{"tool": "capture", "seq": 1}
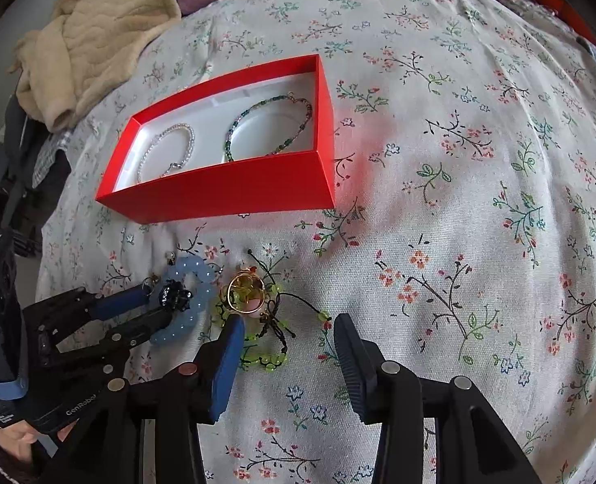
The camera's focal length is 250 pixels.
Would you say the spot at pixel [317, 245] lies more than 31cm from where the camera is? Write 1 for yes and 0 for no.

0

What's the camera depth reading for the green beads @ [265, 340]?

about 13.9cm

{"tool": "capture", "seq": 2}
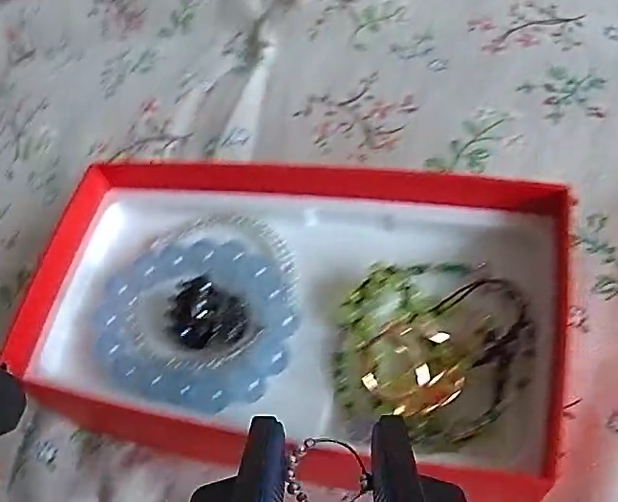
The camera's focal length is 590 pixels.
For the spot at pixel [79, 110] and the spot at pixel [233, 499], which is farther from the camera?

the spot at pixel [79, 110]

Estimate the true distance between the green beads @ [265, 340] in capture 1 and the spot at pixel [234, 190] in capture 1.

about 9.0cm

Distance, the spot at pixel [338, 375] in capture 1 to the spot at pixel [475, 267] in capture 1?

about 9.7cm

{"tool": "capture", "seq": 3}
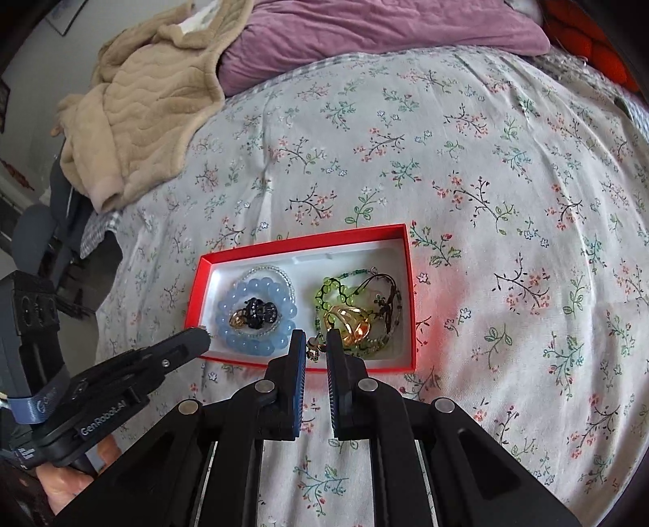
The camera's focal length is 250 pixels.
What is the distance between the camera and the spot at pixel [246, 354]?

about 17.4cm

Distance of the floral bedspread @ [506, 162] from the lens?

about 18.0cm

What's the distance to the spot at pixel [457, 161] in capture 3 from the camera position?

about 20.4cm

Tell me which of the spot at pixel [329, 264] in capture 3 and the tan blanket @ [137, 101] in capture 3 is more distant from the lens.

the tan blanket @ [137, 101] in capture 3

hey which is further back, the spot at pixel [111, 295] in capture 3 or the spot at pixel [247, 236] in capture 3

the spot at pixel [111, 295] in capture 3

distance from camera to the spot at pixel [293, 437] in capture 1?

about 11.3cm

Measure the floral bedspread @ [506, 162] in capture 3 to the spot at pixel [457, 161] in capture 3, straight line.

about 5.5cm

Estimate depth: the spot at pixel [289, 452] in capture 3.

about 16.7cm

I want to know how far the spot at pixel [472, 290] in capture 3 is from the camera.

about 16.5cm

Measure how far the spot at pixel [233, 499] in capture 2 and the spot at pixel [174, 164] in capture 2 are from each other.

about 14.7cm

